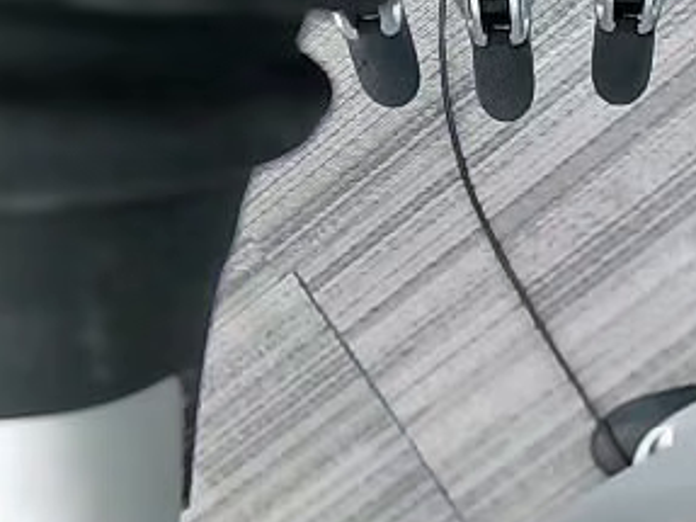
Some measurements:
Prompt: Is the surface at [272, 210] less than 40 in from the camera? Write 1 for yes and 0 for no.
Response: 1

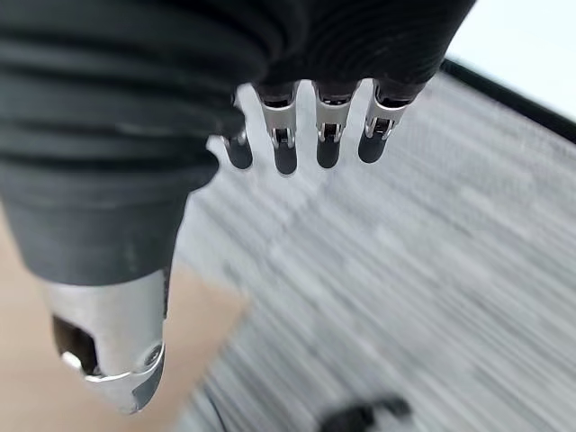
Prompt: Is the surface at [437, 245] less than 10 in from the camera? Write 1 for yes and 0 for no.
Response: 0

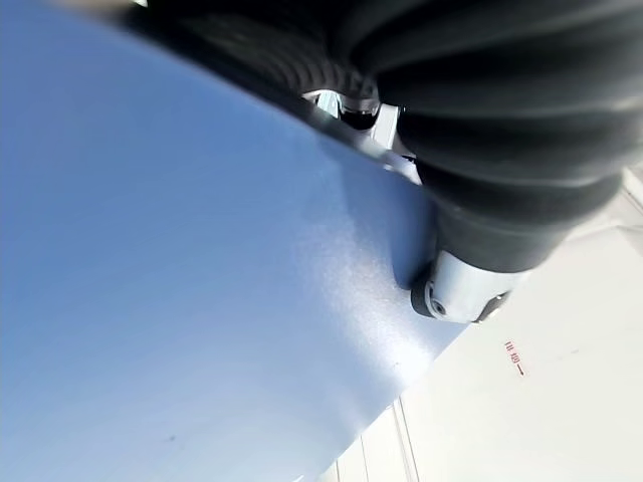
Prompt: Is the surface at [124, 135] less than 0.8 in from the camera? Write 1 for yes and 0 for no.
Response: 0

